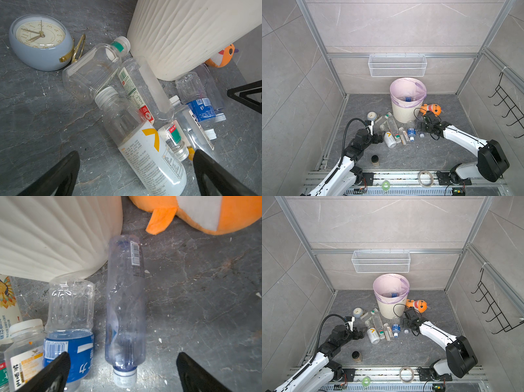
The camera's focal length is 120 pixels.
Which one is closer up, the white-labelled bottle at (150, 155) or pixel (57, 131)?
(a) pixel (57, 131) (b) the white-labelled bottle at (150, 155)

(b)

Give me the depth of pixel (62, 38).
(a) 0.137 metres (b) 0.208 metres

(b)

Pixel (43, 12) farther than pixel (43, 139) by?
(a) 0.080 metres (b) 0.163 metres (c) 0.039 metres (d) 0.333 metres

(a)

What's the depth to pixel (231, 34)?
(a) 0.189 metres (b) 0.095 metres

(a)

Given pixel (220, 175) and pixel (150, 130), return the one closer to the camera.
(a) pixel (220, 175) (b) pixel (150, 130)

(a)

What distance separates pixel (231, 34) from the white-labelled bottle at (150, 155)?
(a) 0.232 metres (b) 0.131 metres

(a)

